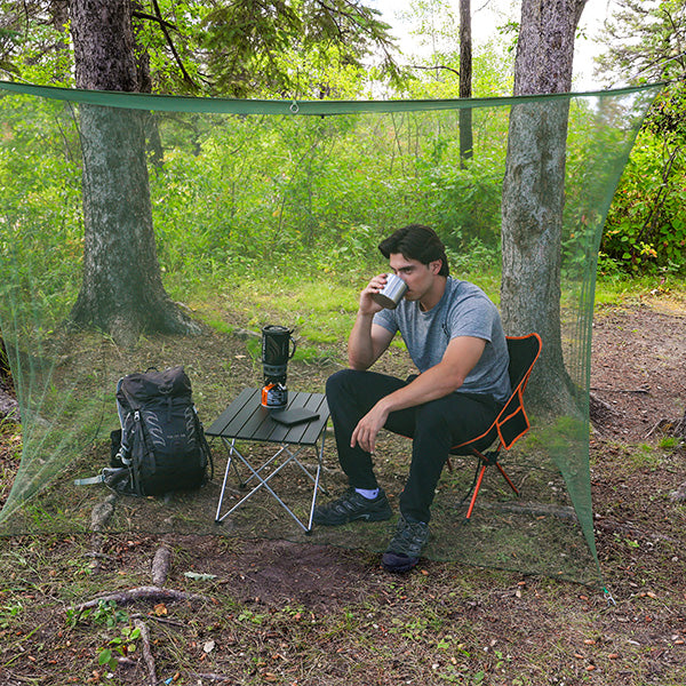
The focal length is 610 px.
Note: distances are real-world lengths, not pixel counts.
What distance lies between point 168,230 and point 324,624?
2.01 meters

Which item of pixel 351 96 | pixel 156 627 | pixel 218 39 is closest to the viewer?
pixel 156 627

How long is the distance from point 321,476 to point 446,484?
0.64m

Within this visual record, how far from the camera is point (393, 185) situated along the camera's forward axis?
2.92 m

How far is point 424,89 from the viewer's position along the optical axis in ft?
70.4

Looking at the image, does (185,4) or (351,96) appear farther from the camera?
(351,96)

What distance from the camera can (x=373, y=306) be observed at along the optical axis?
2.62m

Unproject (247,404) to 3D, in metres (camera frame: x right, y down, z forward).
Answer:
(-0.47, 0.30, 3.00)

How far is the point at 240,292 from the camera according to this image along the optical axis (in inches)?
124

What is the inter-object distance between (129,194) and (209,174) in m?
0.41

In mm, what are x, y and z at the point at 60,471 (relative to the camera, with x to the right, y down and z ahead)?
(-1422, 646, 3072)

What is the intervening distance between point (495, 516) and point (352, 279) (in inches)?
50.7

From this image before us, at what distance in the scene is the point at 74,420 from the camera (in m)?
3.18

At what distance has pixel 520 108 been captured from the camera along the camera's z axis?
2574mm

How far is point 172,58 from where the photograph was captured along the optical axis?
8133 millimetres

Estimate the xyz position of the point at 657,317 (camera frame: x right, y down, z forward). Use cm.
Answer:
(347, -28, 673)

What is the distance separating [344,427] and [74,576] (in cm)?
125

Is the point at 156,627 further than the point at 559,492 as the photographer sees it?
No

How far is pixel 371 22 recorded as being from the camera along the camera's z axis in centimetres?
741

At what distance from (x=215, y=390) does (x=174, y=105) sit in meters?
1.41

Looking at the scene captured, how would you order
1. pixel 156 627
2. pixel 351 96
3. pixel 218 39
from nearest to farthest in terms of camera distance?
pixel 156 627
pixel 218 39
pixel 351 96

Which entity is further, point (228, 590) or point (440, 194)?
point (440, 194)

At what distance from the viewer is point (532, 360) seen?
8.79 feet
